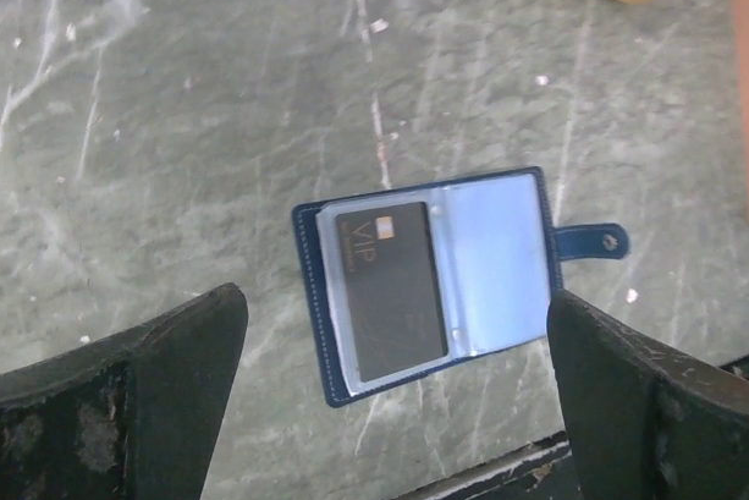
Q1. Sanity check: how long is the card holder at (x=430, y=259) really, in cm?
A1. 18.1 centimeters

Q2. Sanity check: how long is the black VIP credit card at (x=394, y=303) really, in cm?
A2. 8.6 centimeters

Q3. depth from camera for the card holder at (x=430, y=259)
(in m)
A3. 0.284 meters

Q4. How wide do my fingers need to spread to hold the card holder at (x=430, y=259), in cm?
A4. 9.9 centimeters

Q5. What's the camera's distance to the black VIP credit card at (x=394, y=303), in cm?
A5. 27.4 centimeters

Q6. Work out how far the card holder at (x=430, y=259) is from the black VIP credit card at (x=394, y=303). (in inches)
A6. 1.2 inches

